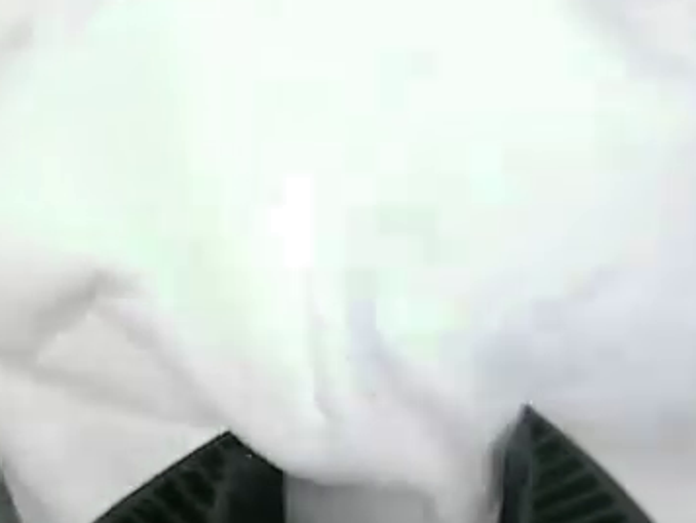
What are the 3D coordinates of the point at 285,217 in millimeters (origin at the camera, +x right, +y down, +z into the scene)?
(-9, -6, 130)

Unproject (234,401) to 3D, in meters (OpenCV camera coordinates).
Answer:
(-0.017, 0.020, 0.128)

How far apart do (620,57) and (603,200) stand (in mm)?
21

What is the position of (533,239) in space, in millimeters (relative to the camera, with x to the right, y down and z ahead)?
(28, -3, 136)

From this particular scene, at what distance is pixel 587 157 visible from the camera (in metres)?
0.14

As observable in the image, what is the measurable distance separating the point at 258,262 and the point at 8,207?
3.6 centimetres

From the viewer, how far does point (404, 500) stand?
5.27 inches

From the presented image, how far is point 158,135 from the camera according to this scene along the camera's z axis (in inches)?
5.06

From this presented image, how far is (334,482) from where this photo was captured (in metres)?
0.13

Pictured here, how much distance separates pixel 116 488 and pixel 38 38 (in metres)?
0.07

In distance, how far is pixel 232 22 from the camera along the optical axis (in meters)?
0.13

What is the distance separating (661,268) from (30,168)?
9.4 centimetres

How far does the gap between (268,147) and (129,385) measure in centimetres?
4.2

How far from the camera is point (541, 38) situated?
13.3cm

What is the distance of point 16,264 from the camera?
12.5cm

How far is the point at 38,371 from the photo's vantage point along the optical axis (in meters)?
0.14

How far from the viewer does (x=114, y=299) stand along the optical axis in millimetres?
130

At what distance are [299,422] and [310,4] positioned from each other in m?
0.06
